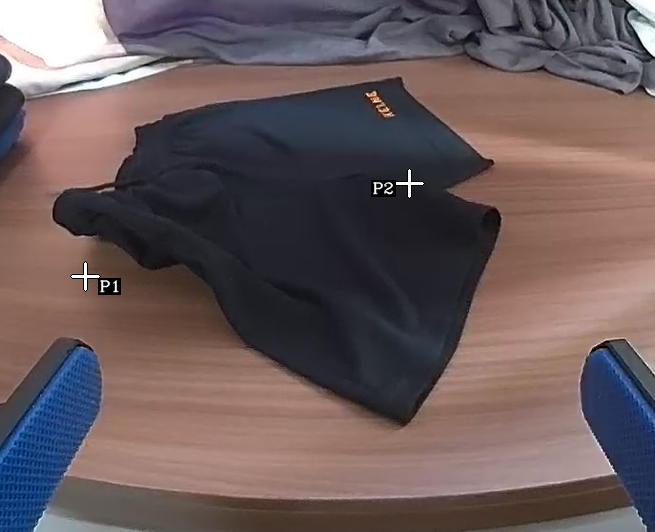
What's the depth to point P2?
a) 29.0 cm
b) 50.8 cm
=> b
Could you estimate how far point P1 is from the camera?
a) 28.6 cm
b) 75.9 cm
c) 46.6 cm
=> c
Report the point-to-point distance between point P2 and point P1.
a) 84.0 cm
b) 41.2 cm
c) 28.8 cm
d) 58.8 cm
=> c
